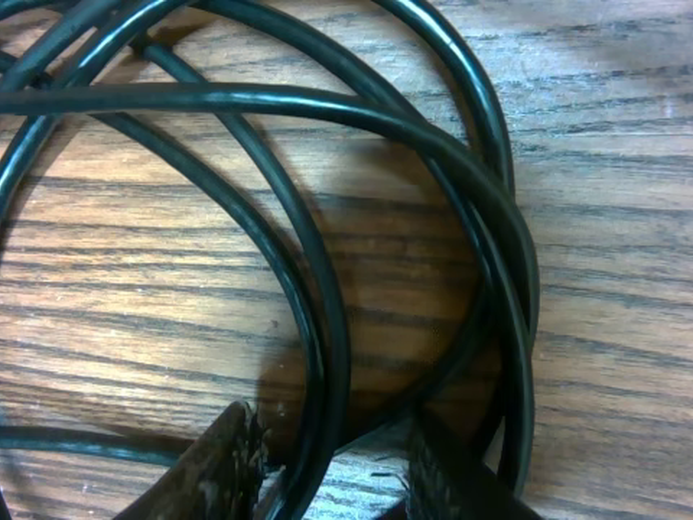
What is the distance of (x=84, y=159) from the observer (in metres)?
0.104

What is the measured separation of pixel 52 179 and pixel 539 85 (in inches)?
4.16

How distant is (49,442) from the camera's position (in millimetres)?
112

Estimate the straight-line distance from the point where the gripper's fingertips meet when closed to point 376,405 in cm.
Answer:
0.9

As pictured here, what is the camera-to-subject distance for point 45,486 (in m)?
0.117

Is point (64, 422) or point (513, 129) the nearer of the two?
point (513, 129)

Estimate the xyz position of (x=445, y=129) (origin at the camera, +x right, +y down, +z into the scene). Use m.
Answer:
(0.019, -0.025, 0.089)

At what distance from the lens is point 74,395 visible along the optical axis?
4.42 inches

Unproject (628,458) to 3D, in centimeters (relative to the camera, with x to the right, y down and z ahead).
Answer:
(5.5, 3.9, 9.1)

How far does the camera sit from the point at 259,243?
9.6cm

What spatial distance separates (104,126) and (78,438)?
0.242ft

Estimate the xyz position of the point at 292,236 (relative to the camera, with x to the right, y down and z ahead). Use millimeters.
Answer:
(-11, -5, 97)

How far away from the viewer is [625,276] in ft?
0.285

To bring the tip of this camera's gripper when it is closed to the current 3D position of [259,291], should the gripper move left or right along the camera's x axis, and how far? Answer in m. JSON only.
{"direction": "left", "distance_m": 0.018}

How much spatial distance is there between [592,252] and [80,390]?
11.8 cm

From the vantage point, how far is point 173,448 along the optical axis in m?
0.109

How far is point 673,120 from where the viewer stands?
82 millimetres

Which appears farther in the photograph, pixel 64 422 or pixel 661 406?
pixel 64 422

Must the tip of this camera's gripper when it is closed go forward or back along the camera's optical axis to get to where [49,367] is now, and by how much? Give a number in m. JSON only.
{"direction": "forward", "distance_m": 0.018}

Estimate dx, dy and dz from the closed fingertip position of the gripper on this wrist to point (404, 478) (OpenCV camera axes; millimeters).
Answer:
(13, 12, 5)

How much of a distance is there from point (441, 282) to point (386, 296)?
0.45 inches

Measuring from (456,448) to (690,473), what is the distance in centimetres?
5.2

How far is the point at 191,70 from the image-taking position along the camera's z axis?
0.096 m
